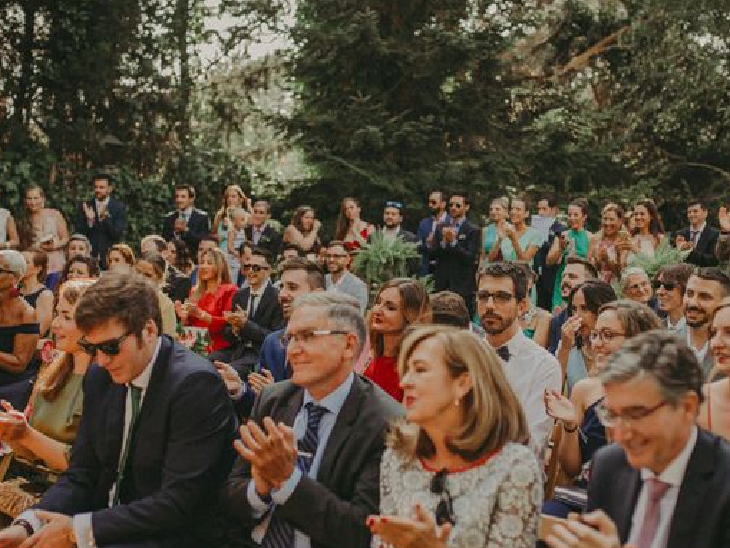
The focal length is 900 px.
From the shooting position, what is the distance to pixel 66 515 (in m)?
3.30

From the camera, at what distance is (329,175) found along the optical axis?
1384 cm

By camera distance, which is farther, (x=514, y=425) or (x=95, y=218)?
(x=95, y=218)

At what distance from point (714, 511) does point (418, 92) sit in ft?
40.2

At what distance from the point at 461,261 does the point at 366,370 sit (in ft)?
18.0

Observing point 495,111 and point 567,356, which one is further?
point 495,111

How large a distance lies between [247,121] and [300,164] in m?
2.77

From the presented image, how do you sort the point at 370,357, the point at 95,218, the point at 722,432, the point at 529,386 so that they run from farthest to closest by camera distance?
1. the point at 95,218
2. the point at 370,357
3. the point at 529,386
4. the point at 722,432

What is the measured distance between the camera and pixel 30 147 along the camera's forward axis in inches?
493

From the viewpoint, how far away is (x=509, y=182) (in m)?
14.5

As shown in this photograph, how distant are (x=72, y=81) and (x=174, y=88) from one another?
188 centimetres

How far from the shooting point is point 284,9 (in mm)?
15130

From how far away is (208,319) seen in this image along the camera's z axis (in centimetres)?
667

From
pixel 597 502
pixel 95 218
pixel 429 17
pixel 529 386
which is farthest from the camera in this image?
pixel 429 17

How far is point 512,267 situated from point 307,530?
7.45ft

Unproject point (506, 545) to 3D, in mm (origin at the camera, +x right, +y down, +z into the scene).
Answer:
(398, 762, 2496)

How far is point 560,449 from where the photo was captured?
3945 mm

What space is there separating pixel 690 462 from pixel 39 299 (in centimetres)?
549

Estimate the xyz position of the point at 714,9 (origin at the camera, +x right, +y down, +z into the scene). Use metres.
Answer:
(5.51, -4.17, 14.05)

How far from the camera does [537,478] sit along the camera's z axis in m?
2.58

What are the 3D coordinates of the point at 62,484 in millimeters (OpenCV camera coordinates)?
(-1180, 820, 3534)

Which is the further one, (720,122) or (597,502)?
(720,122)

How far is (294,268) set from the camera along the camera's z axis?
231 inches
